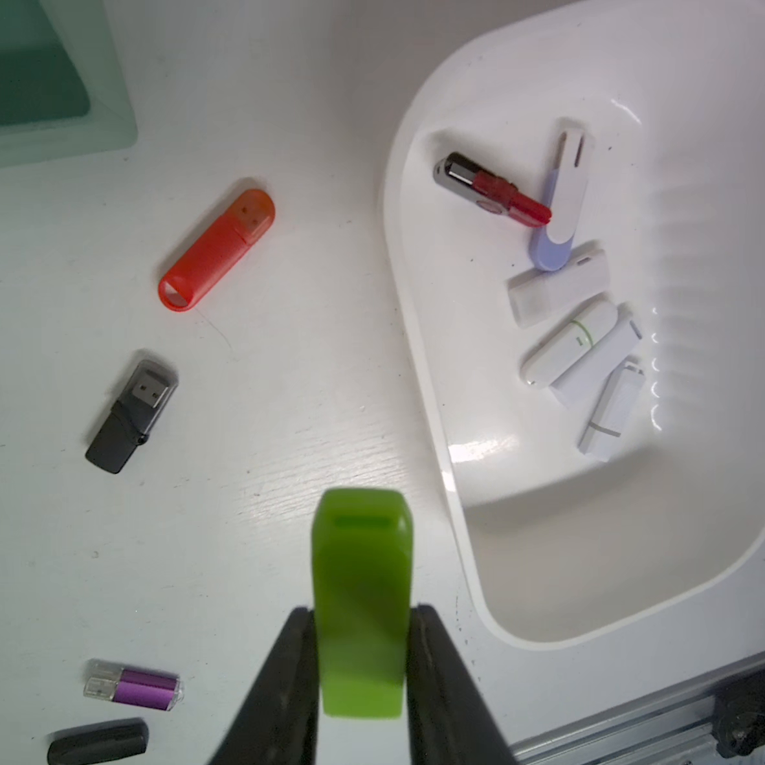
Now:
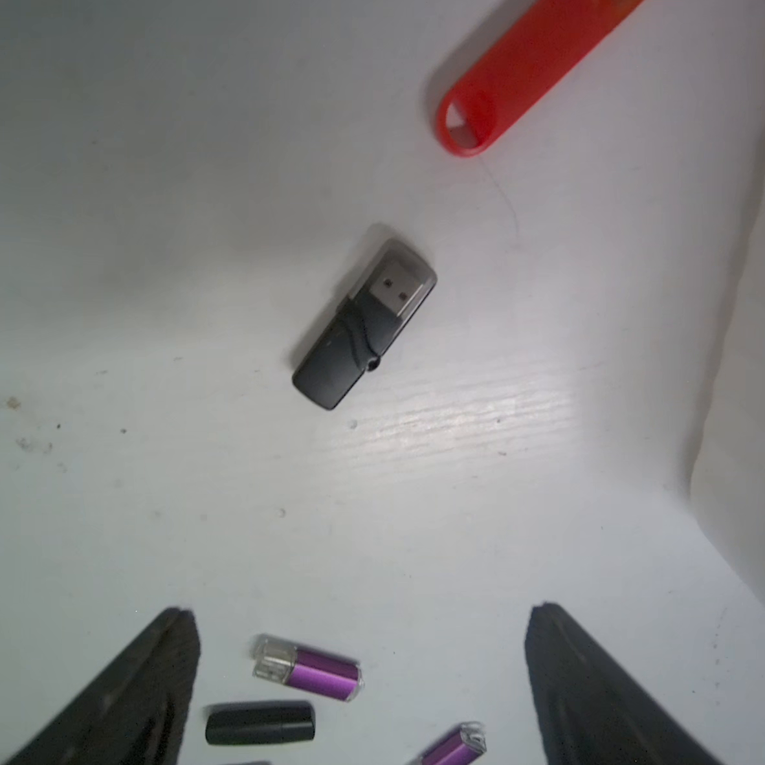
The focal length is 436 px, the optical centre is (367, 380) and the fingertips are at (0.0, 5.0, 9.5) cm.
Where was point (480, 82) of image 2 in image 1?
[180, 270]
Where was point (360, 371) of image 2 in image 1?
[133, 446]
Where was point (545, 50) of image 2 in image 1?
[214, 255]
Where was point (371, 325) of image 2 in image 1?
[134, 415]
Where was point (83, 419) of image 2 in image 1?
out of view
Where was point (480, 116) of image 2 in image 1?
[182, 290]
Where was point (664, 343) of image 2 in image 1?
[350, 412]
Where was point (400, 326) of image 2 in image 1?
[156, 414]
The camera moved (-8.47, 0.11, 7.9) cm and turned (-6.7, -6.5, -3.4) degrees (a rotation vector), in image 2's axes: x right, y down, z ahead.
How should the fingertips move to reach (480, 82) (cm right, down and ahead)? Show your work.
In image 1: (180, 270)
Lens distortion: small
With the camera's turn undone = (180, 270) rotated by (6.7, 6.5, 3.4) degrees = (238, 210)
Shift in x = 238 - 480 = -242 px
Pixels from centre = 238 - 367 = -129 px
Depth = (focal length × move right - pixels from centre × move ahead) / shift = (436 × (-8.47) - (-129) × 7.9) / (-242) = (-3692.92 - (-1019.1)) / (-242) = -2673.82 / (-242) = 11.0 cm
Right of the camera ≈ 2.9 cm
Down from the camera ≈ -7.1 cm
From the fingertips = (right, down, depth) - fingertips = (2.9, -7.1, 11.0) - (0.0, 5.0, 9.5) = (2.9, -12.1, 1.5) cm
If I closed now, would that point be between the fingertips? no
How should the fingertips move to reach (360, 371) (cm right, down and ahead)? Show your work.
In image 1: (133, 446)
Lens distortion: small
With the camera's turn undone = (133, 446) rotated by (6.7, 6.5, 3.4) degrees = (193, 381)
Shift in x = 193 - 360 = -167 px
Pixels from centre = 193 - 367 = -174 px
Depth = (focal length × move right - pixels from centre × move ahead) / shift = (436 × (-8.47) - (-174) × 7.9) / (-167) = (-3692.92 - (-1374.6)) / (-167) = -2318.32 / (-167) = 13.9 cm
Right of the camera = (x - centre x) × depth / focal length = (360 - 367) × 13.9 / 436 = -0.2 cm
Down from the camera = (y - centre y) × depth / focal length = (371 - 380) × 13.9 / 436 = -0.3 cm
From the fingertips = (right, down, depth) - fingertips = (-0.2, -0.3, 13.9) - (0.0, 5.0, 9.5) = (-0.2, -5.3, 4.4) cm
If I closed now, would that point be between the fingertips? no
